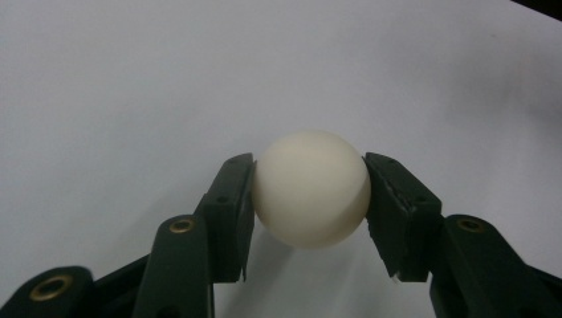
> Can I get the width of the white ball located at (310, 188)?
Probably around 0.033 m.
